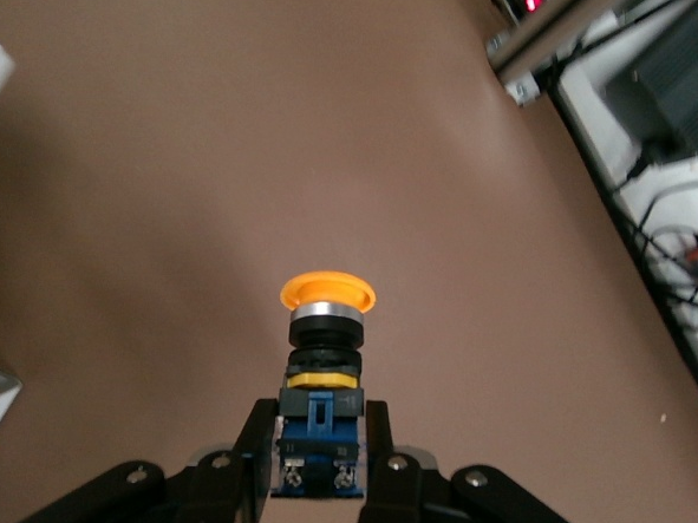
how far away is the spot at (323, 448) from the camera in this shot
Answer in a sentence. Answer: The distance between the lens and the spot at (323, 448) is 134mm.
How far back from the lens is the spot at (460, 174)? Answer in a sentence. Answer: The distance between the camera and the spot at (460, 174) comes out to 488mm.
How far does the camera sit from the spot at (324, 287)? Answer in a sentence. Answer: The range from the camera to the spot at (324, 287) is 172mm.
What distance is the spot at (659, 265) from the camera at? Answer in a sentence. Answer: The distance between the camera and the spot at (659, 265) comes out to 524mm.
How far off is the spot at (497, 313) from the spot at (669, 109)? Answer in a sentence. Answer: Measured in 3D, the distance from the spot at (669, 109) to the spot at (497, 313) is 266mm.
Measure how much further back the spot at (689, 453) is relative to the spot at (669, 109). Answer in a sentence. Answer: Compared with the spot at (669, 109), the spot at (689, 453) is farther from the lens by 75mm.
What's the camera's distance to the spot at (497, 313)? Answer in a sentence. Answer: From the lens, the spot at (497, 313) is about 491mm away.
